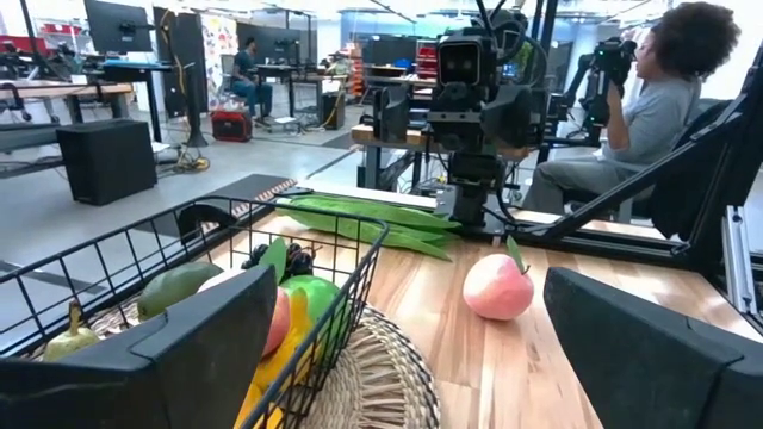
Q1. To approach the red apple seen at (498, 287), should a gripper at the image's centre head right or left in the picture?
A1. right

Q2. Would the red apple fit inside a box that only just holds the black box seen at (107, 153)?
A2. yes

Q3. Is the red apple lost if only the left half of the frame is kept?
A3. yes

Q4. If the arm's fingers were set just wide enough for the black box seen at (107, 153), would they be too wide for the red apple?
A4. yes

